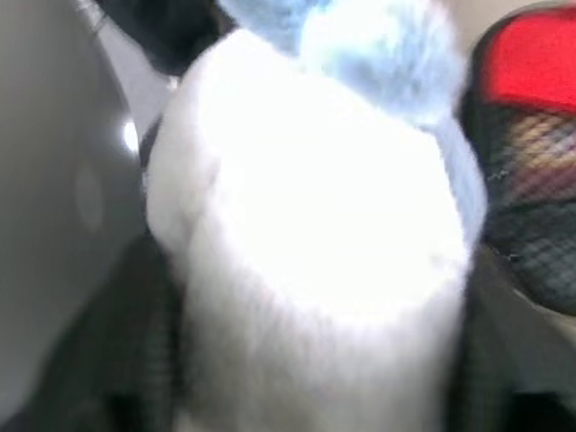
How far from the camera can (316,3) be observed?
0.066 meters

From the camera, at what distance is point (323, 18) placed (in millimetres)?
66

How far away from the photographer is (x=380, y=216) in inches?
2.72

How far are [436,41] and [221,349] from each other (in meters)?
0.047

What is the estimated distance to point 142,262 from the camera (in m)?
0.077

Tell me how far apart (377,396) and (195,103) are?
1.83 inches

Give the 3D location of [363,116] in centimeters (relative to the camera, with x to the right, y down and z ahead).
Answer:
(0.9, -1.3, 7.0)

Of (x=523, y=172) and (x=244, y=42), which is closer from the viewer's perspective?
(x=244, y=42)

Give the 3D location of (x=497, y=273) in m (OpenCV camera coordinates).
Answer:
(0.031, 0.008, 0.084)

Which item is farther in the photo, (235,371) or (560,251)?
(560,251)

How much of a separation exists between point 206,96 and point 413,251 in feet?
0.117

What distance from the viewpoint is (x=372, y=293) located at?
0.068 meters

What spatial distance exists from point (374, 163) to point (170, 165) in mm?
29

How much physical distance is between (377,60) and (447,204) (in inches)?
0.81

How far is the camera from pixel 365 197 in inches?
2.71

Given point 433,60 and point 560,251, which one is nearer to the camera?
point 433,60

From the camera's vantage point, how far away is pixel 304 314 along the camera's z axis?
66 mm

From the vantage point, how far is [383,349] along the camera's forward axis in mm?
68

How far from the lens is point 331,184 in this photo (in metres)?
0.069

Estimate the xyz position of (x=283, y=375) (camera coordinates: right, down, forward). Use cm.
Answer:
(-0.1, 1.9, 6.8)
